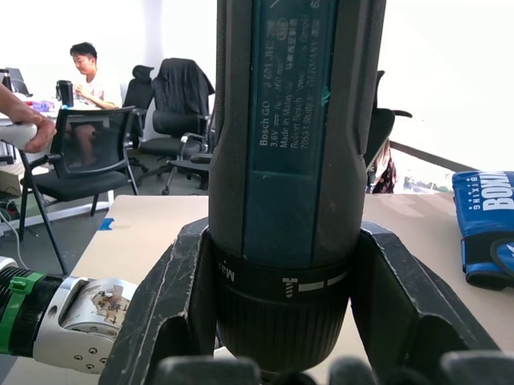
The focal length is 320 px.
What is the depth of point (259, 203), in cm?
6.6
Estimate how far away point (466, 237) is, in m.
0.484
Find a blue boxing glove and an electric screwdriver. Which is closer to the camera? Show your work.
Blue boxing glove: pixel (484, 194), depth ~ 52.1 cm
Electric screwdriver: pixel (299, 59), depth ~ 5.8 cm
Depths: 5.8 < 52.1
Answer: electric screwdriver
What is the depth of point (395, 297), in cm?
6.1
